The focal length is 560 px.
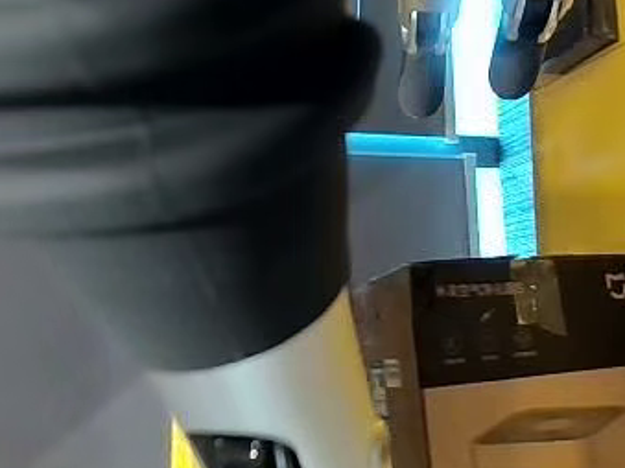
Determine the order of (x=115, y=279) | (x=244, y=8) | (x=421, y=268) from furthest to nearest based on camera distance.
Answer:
(x=421, y=268) > (x=115, y=279) > (x=244, y=8)

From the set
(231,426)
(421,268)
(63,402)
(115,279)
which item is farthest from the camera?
(63,402)

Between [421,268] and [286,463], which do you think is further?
[421,268]

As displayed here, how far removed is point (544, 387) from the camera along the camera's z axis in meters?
0.477

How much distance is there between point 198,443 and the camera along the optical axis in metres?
0.105

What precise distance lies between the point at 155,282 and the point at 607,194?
1.739 feet

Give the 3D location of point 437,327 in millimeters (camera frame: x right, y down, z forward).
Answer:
(108, 80, 475)

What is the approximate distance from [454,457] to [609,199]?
0.905 feet

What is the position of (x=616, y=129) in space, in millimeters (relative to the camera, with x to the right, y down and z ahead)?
(286, -98, 494)

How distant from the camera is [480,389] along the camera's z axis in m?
0.471

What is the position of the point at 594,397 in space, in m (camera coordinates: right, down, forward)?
(0.249, 0.145, 0.479)

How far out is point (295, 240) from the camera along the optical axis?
72 mm

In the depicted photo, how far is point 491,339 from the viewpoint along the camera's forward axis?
480 mm

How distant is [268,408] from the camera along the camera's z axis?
0.093 m

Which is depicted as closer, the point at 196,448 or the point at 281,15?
the point at 281,15

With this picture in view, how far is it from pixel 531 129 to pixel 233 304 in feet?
1.956

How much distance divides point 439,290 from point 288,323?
0.417 metres

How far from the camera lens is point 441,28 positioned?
170mm

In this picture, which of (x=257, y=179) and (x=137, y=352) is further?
(x=137, y=352)

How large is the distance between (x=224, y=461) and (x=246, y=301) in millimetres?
41

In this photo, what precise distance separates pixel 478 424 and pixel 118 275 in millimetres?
456

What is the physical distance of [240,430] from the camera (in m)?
0.097

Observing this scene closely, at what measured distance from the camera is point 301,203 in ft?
0.226
